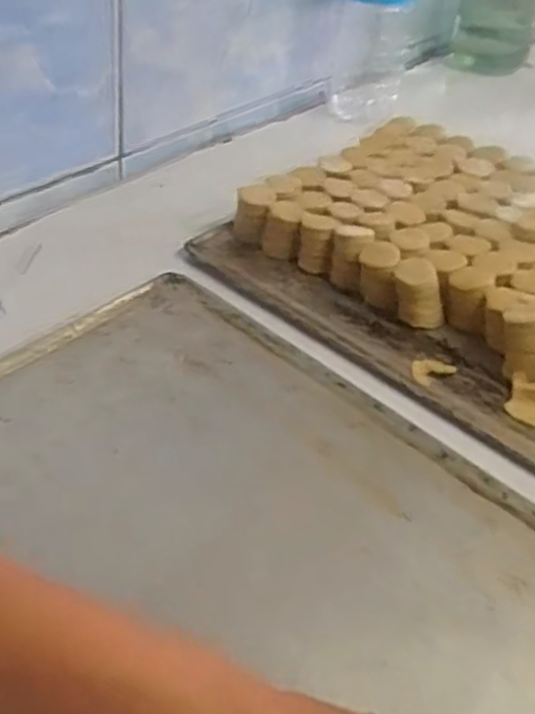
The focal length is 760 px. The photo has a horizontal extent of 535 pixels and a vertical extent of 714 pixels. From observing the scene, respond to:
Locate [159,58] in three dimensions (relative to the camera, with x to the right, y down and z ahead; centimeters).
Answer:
(-10.1, -28.1, 69.9)

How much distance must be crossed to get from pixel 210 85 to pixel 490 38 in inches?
18.65

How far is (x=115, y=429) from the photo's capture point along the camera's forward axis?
0.487m

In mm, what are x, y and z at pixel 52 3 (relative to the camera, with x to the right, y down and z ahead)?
(-171, -281, 582)

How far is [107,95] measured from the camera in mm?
668

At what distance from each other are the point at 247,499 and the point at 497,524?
0.460 feet

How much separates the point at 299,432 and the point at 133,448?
10.5 centimetres

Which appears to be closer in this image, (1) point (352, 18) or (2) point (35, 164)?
(2) point (35, 164)

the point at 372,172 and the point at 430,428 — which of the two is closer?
the point at 430,428

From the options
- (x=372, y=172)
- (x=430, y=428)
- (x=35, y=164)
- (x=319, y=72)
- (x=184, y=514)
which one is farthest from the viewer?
(x=319, y=72)

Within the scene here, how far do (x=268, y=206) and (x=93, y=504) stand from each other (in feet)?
0.997

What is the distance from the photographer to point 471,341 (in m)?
0.572

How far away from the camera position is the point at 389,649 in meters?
0.388

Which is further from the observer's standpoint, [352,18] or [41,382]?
[352,18]

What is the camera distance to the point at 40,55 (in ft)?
1.934

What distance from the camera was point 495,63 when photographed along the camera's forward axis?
1043 millimetres

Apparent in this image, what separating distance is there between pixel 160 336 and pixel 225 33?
1.204 feet

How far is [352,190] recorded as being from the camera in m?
0.663

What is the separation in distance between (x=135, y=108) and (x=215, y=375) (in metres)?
0.319

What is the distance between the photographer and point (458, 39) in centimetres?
102.4

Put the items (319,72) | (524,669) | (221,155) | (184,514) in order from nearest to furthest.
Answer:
(524,669) → (184,514) → (221,155) → (319,72)

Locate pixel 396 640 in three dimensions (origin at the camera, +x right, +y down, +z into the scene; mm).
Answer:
(63, 139, 391)

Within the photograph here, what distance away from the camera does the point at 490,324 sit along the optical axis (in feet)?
1.831
